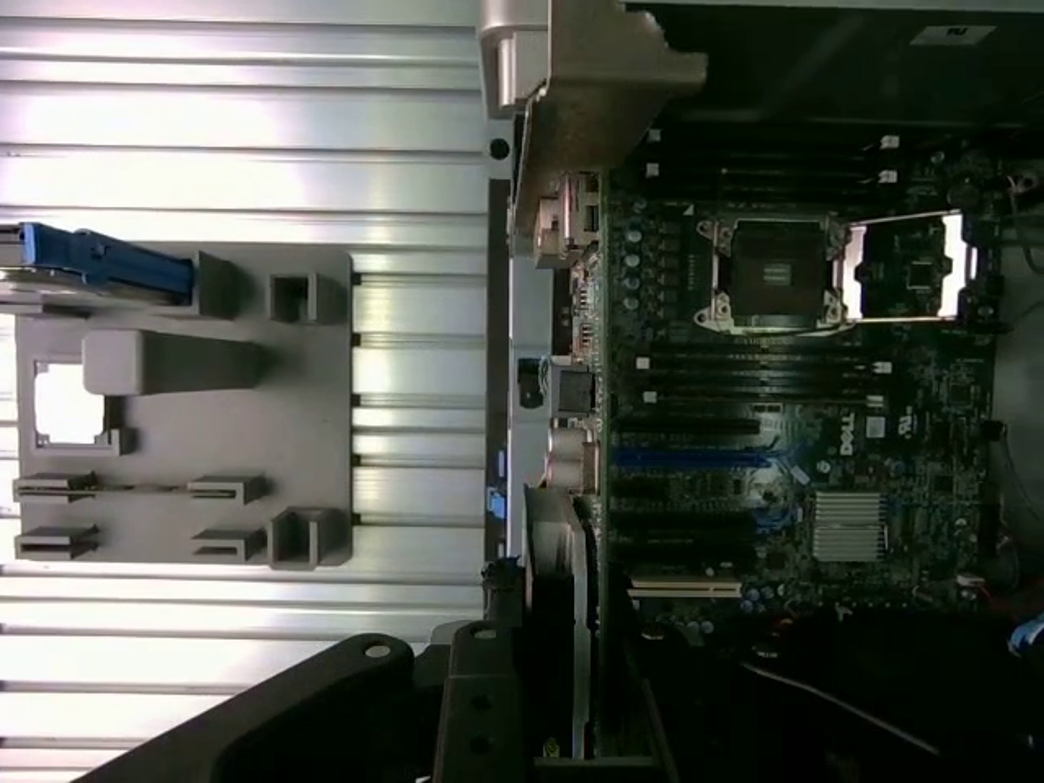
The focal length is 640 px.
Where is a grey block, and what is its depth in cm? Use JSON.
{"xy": [128, 362], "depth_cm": 27.6}
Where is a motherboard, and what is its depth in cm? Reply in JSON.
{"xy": [785, 302], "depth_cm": 40.0}
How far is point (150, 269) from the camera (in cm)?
33.5
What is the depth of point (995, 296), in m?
0.40
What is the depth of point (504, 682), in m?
0.09
